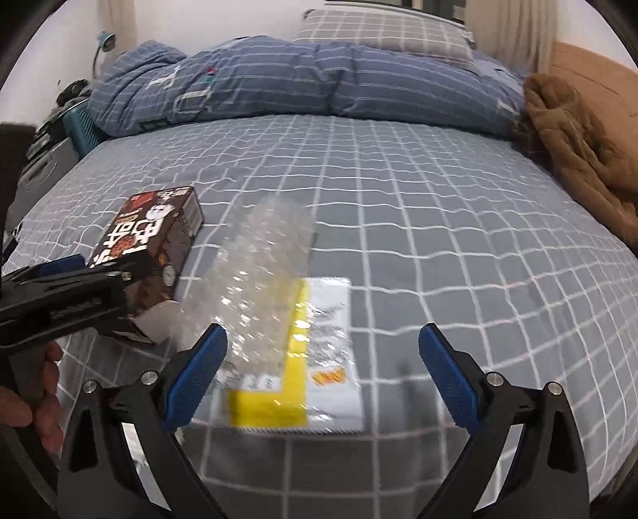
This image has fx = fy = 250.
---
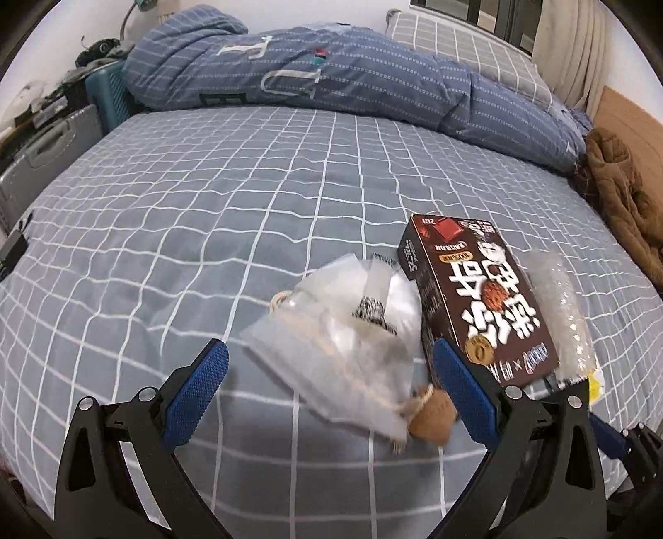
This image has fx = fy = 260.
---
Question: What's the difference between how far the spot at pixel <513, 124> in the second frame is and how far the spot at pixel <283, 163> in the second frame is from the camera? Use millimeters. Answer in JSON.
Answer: {"estimate_mm": 148}

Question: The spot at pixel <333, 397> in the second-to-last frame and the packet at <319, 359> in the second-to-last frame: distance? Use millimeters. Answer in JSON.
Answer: {"estimate_mm": 26}

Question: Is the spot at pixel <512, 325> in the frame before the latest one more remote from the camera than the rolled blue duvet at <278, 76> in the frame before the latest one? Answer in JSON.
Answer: {"estimate": false}

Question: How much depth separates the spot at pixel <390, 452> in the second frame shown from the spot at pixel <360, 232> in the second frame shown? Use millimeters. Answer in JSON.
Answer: {"estimate_mm": 118}

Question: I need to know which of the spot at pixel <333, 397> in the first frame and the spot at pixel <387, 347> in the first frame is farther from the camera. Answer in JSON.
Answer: {"estimate": "spot at pixel <387, 347> in the first frame"}

